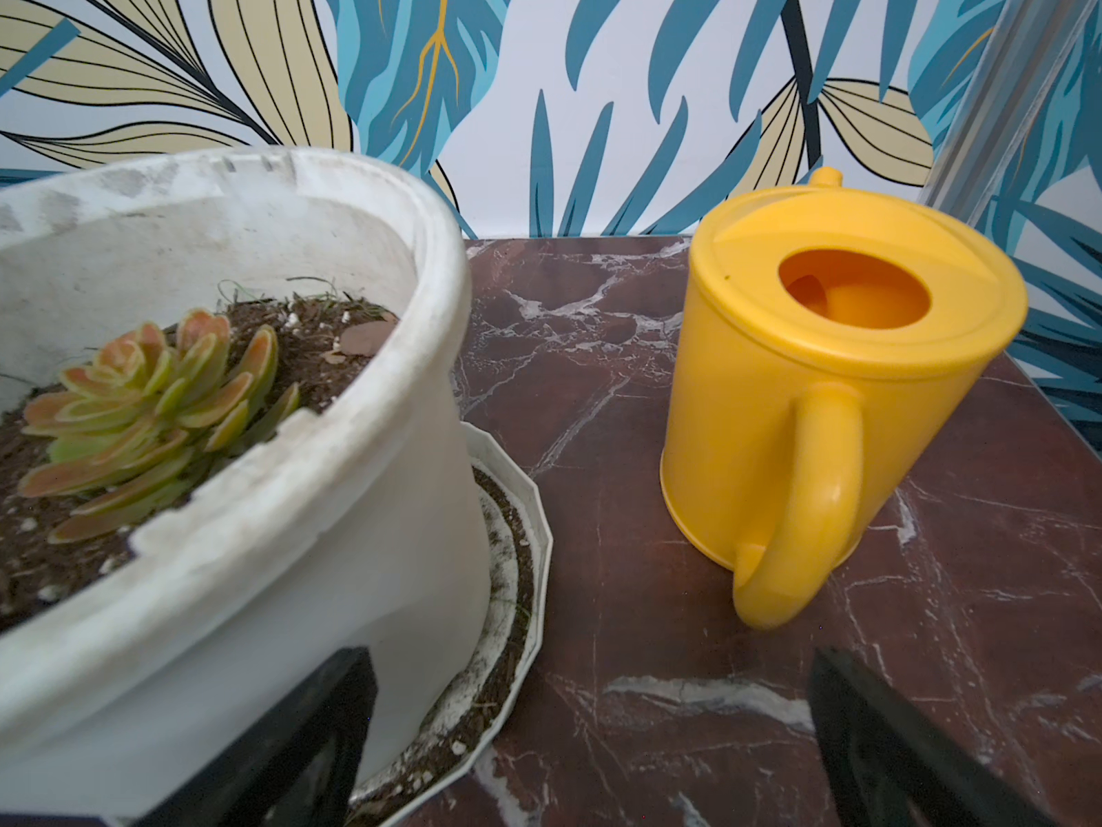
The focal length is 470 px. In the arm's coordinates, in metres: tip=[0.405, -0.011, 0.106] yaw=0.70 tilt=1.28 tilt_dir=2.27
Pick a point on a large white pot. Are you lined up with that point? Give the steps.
Large white pot: at (337, 502)
Where the gripper would land if lowered straight down: (595, 774)
Gap right in the image ≈ -0.035 m
Gap up in the image ≈ 0.006 m
Image right, in the arm's axes = (cos(yaw), sin(yaw)) = (cos(0.70), sin(0.70)) = (0.765, 0.644)
Image up, in the arm's axes = (-sin(yaw), cos(yaw)) = (-0.644, 0.765)
Move = gap right × image right + gap up × image up = -0.035 × (0.765, 0.644) + 0.006 × (-0.644, 0.765) = (-0.031, -0.018) m
Target = tip + move = (0.405, -0.011) + (-0.031, -0.018) = (0.374, -0.029) m
Distance to move = √((-0.031)² + (-0.018)²) = 0.036 m
Lined up (within 0.02 m)? 0.036 ≥ 0.02, so no
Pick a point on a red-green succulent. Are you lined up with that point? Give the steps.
Red-green succulent: at (145, 408)
Where the gripper would land if lowered straight down: (595, 774)
Gap right in the image ≈ -0.105 m
Gap up in the image ≈ 0.046 m
Image right, in the arm's axes = (cos(yaw), sin(yaw)) = (cos(0.70), sin(0.70)) = (0.765, 0.644)
Image up, in the arm's axes = (-sin(yaw), cos(yaw)) = (-0.644, 0.765)
Move = gap right × image right + gap up × image up = -0.105 × (0.765, 0.644) + 0.046 × (-0.644, 0.765) = (-0.110, -0.032) m
Target = tip + move = (0.405, -0.011) + (-0.110, -0.032) = (0.295, -0.043) m
Distance to move = √((-0.110)² + (-0.032)²) = 0.115 m
Lined up (within 0.02 m)? 0.115 ≥ 0.02, so no
